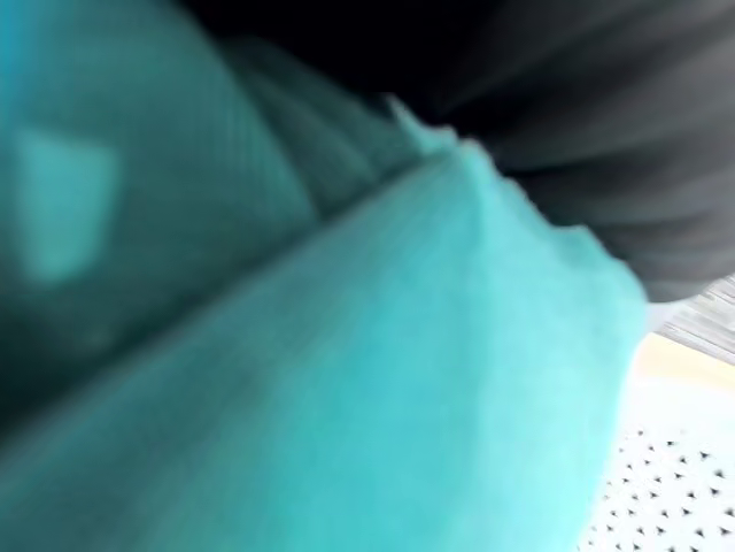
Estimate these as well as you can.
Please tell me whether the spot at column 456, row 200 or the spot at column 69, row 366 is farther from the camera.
The spot at column 456, row 200 is the more distant one.
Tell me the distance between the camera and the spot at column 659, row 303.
That's 97 mm.
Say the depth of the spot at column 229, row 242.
The spot at column 229, row 242 sits about 51 mm away.
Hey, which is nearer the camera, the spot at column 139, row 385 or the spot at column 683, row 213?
The spot at column 139, row 385.
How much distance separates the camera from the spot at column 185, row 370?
Depth: 45 mm.
